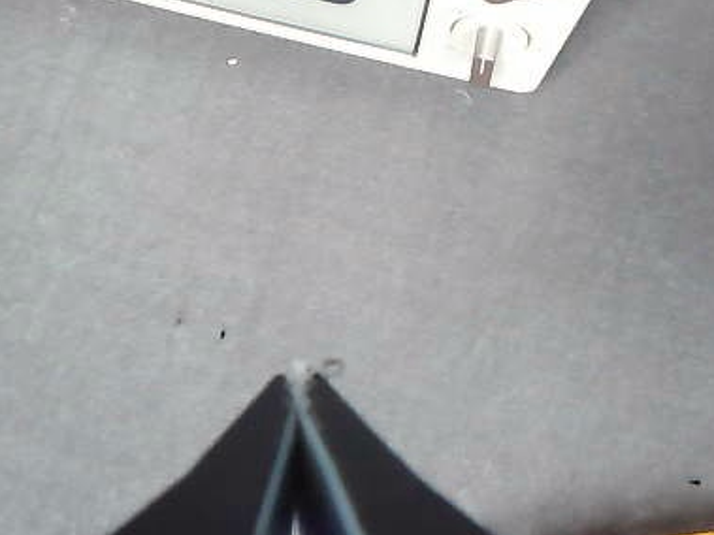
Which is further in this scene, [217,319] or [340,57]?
[340,57]

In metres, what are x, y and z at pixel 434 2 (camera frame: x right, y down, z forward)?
(0.035, -0.119, 0.380)

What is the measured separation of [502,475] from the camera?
0.437 metres

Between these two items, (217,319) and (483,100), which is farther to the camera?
(483,100)

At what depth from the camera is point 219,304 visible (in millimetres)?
444

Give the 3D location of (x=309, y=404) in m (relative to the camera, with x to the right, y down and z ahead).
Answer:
(-0.006, 0.019, 0.116)

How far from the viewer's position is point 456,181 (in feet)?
1.524

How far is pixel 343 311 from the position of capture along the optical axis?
17.61 inches

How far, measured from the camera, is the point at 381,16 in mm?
406

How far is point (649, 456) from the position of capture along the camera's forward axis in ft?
1.454

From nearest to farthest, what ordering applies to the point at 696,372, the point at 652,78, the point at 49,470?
1. the point at 49,470
2. the point at 696,372
3. the point at 652,78

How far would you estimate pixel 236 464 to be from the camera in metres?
0.098

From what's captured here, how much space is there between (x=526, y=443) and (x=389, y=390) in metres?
0.073

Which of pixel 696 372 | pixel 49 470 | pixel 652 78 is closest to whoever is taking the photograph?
pixel 49 470

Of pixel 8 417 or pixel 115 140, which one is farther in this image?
pixel 115 140

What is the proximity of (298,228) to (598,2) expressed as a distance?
21.6cm

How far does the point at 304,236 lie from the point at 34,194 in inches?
5.81

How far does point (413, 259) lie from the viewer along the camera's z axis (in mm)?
455

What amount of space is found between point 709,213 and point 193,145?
0.921ft

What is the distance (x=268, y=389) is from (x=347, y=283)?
1.074 ft

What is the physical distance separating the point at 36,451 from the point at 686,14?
1.399ft

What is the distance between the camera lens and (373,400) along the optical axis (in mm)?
440

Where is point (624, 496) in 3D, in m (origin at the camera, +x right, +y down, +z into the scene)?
(0.132, 0.113, 0.439)
